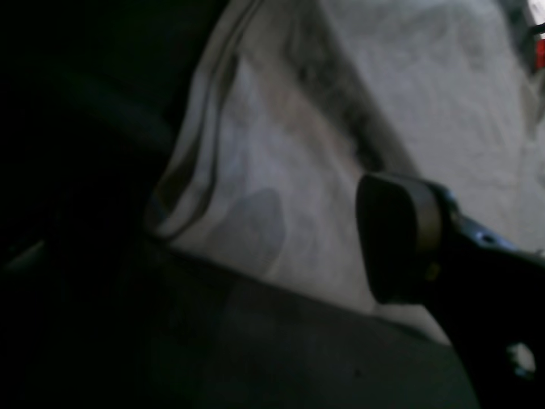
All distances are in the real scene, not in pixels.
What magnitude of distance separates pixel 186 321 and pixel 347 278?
0.299ft

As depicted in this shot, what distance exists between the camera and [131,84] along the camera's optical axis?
10.6cm

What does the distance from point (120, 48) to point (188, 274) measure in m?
0.085

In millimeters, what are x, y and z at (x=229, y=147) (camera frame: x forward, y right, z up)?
(129, -18, 24)

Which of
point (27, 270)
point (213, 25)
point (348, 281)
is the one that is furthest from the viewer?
point (348, 281)

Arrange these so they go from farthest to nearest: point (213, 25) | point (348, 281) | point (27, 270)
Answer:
point (348, 281) > point (213, 25) > point (27, 270)

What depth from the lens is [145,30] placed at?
0.108m

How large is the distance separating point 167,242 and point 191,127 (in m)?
0.045

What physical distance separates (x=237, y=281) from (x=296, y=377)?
0.063 m

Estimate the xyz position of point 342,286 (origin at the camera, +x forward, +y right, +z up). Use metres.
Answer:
(0.168, 0.037, -0.044)

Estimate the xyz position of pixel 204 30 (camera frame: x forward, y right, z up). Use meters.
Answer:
(0.121, -0.027, 0.069)

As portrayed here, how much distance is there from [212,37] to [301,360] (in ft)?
0.504

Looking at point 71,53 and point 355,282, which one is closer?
point 71,53

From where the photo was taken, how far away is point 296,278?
15.0 cm

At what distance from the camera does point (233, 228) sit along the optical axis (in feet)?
0.424

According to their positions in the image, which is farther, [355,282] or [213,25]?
[355,282]

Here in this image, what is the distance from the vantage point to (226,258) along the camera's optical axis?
0.128 meters

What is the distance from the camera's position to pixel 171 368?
11.5 cm

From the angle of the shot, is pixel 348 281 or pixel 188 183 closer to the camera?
pixel 188 183

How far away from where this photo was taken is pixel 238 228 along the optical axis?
0.429ft

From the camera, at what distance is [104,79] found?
10.0 centimetres

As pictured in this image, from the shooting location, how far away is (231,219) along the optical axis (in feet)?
0.423

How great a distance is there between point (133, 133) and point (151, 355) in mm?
81
